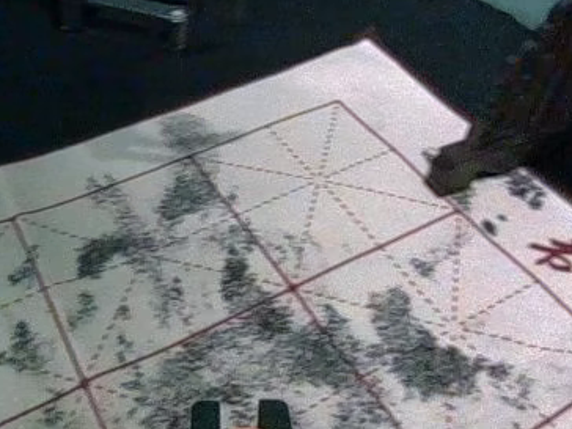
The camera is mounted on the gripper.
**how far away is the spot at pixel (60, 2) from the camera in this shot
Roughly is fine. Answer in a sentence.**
The camera is 22cm from the spot at pixel (60, 2).

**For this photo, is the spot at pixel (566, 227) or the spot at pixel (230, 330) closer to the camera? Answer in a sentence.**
The closer one is the spot at pixel (230, 330).

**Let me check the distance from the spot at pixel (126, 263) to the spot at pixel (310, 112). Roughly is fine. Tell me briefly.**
Looks like 14cm.

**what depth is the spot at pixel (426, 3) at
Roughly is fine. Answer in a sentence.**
The depth is 44cm.

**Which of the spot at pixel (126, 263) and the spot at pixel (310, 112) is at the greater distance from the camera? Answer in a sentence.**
The more distant is the spot at pixel (310, 112).

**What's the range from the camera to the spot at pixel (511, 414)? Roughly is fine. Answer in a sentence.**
I'd estimate 24cm.

